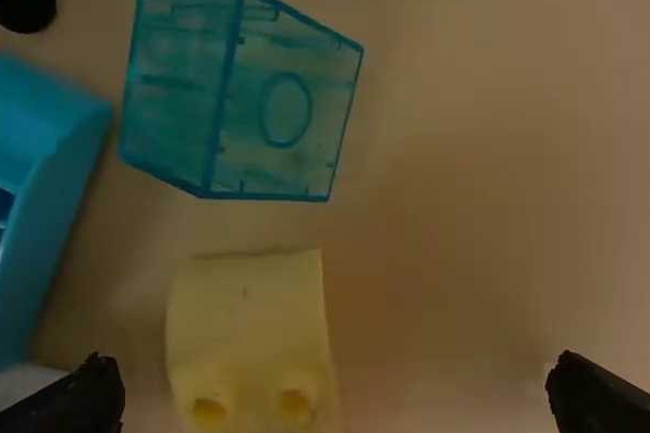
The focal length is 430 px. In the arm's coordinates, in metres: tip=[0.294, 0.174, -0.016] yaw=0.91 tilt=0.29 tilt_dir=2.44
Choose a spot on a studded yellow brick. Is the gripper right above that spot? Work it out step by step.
Studded yellow brick: at (249, 326)
Going straight down, the gripper lands at: (328, 381)
Error right in the image ≈ -0.017 m
Error up in the image ≈ 0.014 m
Image right, in the arm's axes = (cos(yaw), sin(yaw)) = (cos(0.91), sin(0.91)) = (0.614, 0.790)
Image up, in the arm's axes = (-sin(yaw), cos(yaw)) = (-0.790, 0.614)
Move = error right · image right + error up · image up = -0.017 · (0.614, 0.790) + 0.014 · (-0.790, 0.614) = (-0.021, -0.005) m
New position = tip + move = (0.294, 0.174) + (-0.021, -0.005) = (0.273, 0.169) m
Length of the move = √((-0.021)² + (-0.005)²) = 0.022 m
Lined up (within 0.02 m)? 0.022 ≥ 0.02, so no
